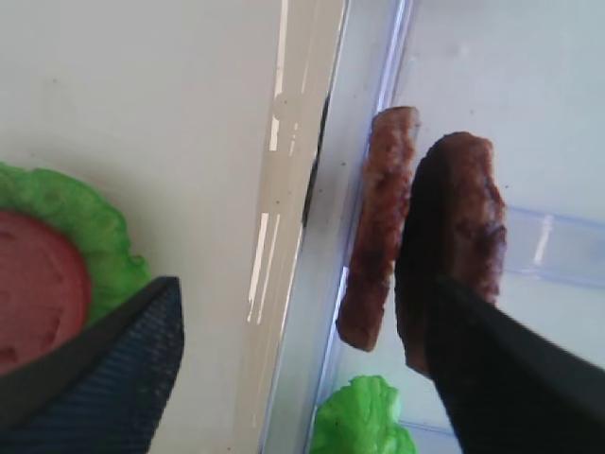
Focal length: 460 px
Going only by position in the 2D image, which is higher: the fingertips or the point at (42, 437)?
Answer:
the fingertips
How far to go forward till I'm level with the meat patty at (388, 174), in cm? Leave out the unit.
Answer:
2.6
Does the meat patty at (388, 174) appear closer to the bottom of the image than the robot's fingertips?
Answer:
no
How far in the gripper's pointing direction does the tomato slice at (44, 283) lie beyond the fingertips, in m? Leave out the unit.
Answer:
0.081
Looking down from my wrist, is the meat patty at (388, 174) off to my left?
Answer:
no
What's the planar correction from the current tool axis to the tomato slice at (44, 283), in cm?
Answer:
11.7 left, 4.0 down
